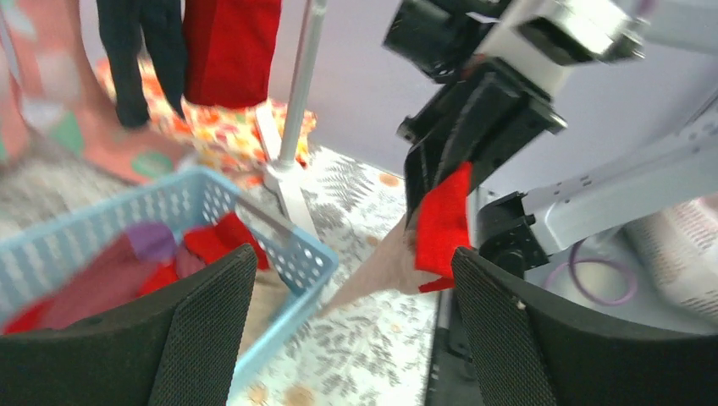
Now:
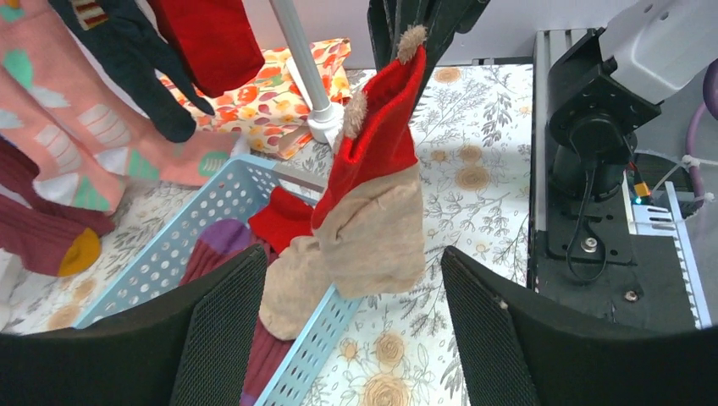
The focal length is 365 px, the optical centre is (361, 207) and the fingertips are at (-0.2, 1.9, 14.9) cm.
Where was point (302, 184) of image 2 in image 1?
[264, 219]
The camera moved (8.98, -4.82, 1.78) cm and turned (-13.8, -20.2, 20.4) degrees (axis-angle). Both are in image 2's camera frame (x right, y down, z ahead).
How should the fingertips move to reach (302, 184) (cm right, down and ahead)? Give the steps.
Same point in image 1: (264, 219)
Lens distortion: small
Corrected for the turn = (264, 219) rotated by (13.8, 20.2, -20.4) degrees = (387, 142)
Disparity in x = 387 − 302 = 85 px
Pixels from centre = 387 − 361 = 26 px
Depth = (focal length × move right − pixels from centre × move ahead) ÷ disparity = (365 × 8.98 − 26 × 1.78) ÷ 85 = (3277.7 − 46.28) ÷ 85 = 3231.42 ÷ 85 = 38.0 cm
Right of the camera = (x − centre x) × depth ÷ focal length = (302 − 361) × 38.0 ÷ 365 = -6.1 cm
Down from the camera = (y − centre y) × depth ÷ focal length = (184 − 207) × 38.0 ÷ 365 = -2.4 cm
From the fingertips = (right, down, depth) − fingertips = (-6.1, -2.4, 38.0) − (-0.2, 1.9, 14.9) = (-5.9, -4.3, 23.1) cm
Is that point where the fingertips would close? no
